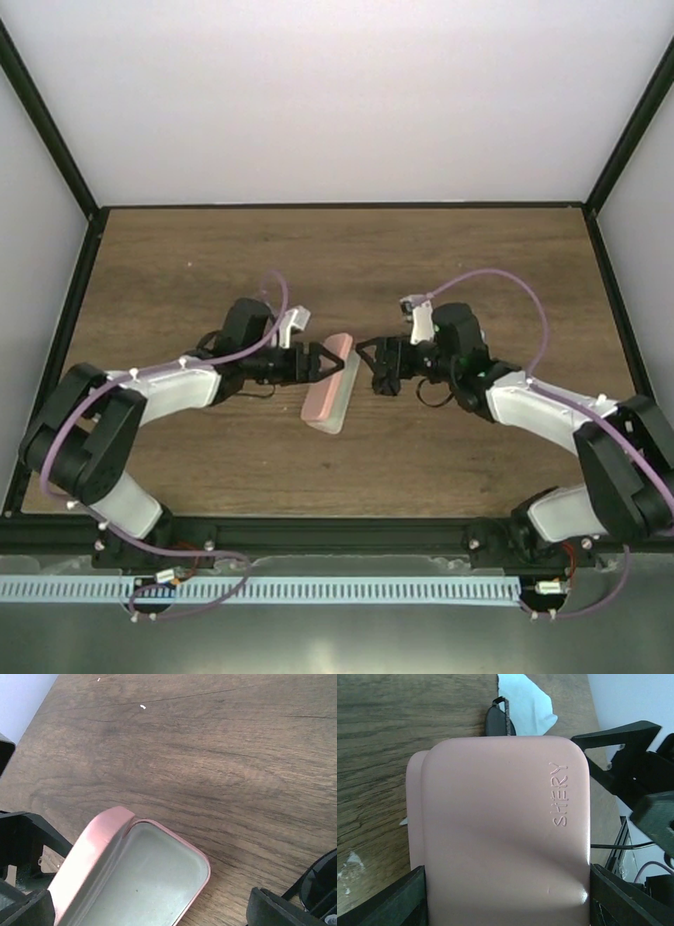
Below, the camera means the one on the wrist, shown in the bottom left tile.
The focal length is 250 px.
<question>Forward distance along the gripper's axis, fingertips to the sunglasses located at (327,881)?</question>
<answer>Approximately 4.5 centimetres.</answer>
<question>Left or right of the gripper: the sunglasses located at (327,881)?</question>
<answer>Right.</answer>
